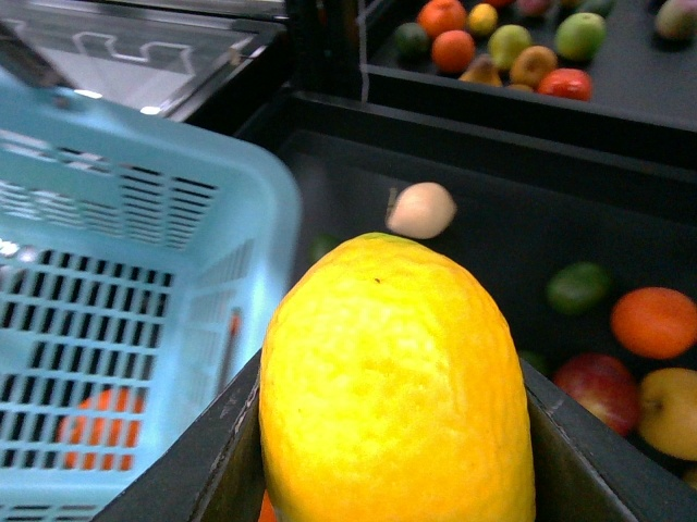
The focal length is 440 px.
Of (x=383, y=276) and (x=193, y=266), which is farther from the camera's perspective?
(x=193, y=266)

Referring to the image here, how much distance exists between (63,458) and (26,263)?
16.5 cm

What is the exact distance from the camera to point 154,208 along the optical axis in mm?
310

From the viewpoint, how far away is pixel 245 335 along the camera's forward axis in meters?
0.237

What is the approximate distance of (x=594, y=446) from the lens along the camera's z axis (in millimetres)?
65

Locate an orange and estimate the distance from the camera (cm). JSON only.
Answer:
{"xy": [93, 430], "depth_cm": 36.6}

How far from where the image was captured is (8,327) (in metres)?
0.356

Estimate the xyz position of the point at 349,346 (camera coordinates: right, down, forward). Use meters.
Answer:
(0.000, 0.012, 0.067)

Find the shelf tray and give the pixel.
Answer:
[490, 208]

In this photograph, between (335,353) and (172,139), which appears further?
(172,139)

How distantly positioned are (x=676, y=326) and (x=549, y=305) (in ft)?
0.458

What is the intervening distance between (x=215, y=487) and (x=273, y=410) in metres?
0.014

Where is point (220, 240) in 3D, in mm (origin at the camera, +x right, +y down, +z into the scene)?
(-99, -19, 334)

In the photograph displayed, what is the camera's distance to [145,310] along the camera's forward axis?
0.399 m

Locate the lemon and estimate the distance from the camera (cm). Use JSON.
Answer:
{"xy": [398, 371], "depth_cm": 6.5}

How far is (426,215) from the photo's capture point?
0.626 m

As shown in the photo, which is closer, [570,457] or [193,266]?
[570,457]

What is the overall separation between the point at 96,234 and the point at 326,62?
22.61 inches

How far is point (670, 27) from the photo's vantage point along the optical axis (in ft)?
3.081

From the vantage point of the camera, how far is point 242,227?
291 mm
